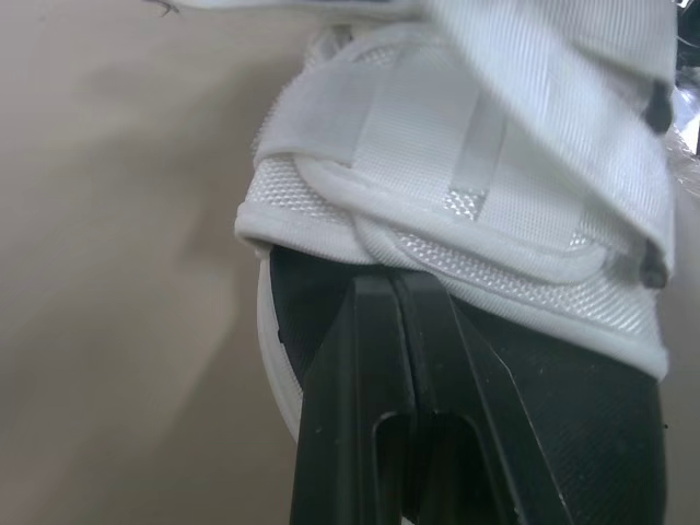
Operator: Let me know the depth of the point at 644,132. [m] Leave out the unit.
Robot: 0.094
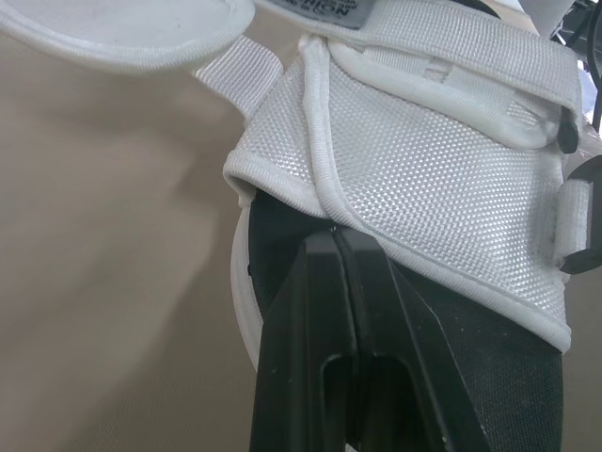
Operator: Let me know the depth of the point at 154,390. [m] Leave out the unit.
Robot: 0.093
